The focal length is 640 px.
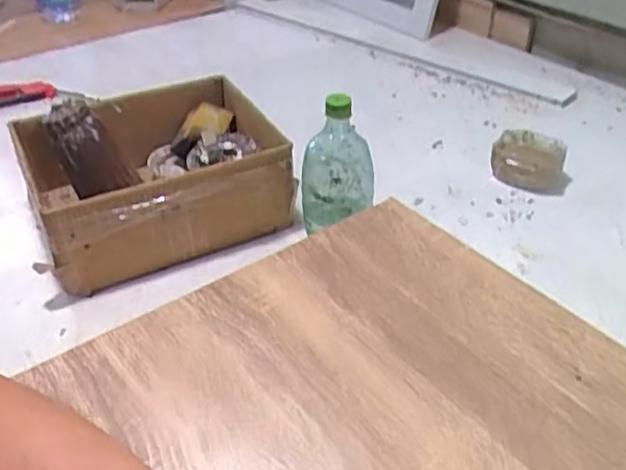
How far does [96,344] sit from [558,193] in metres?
0.68

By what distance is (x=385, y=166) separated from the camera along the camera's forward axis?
3.197 feet

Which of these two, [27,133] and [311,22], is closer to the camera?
[27,133]

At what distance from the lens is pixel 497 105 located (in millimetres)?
1117

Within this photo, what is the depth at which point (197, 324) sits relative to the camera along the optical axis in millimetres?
471

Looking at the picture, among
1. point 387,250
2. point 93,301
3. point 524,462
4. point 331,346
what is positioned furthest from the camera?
point 93,301

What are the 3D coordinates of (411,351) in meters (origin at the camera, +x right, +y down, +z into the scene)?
(0.068, 0.080, 0.442)

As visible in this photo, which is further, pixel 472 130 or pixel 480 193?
pixel 472 130

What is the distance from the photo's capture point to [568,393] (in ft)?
1.36

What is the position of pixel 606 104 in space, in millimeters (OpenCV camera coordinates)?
(503, -225, 1102)

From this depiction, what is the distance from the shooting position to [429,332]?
455 millimetres

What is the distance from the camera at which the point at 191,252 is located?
82.6 centimetres

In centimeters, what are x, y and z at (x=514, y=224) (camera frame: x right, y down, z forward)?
(27.1, -1.4, 86.4)

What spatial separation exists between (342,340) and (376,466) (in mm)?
99

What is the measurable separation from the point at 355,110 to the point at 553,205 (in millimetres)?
336

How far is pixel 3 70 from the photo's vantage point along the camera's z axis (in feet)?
4.21

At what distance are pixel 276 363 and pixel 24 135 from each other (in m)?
0.61

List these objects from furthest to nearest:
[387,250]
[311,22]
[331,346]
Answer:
[311,22], [387,250], [331,346]

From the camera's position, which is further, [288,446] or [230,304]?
[230,304]

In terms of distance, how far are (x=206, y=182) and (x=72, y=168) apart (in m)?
0.16

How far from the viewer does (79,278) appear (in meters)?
0.76

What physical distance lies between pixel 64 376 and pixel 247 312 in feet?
0.43

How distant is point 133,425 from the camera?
397 mm
